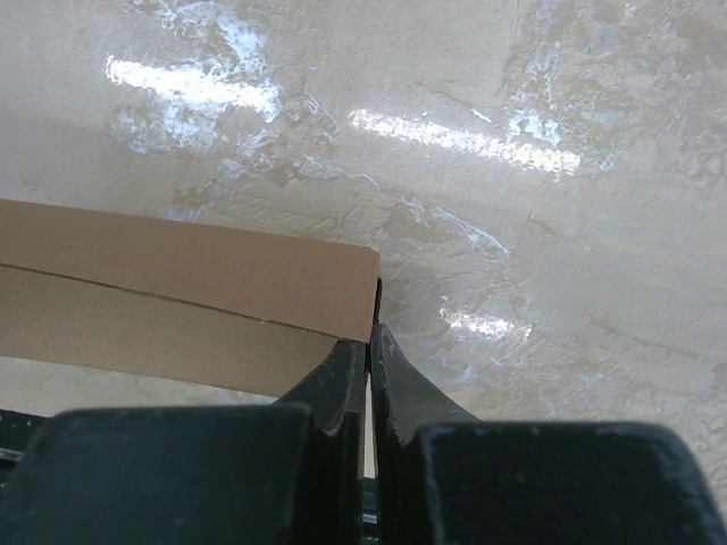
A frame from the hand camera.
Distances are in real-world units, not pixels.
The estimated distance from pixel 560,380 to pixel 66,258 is 259 millimeters.
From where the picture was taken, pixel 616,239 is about 250 millimeters away.
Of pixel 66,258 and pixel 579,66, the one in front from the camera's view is pixel 66,258.
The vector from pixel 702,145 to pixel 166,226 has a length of 271 millimeters.
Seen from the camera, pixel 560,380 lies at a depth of 268 millimeters.
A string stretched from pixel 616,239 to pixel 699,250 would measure 48 millimeters.
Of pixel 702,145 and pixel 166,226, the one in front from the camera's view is pixel 166,226.
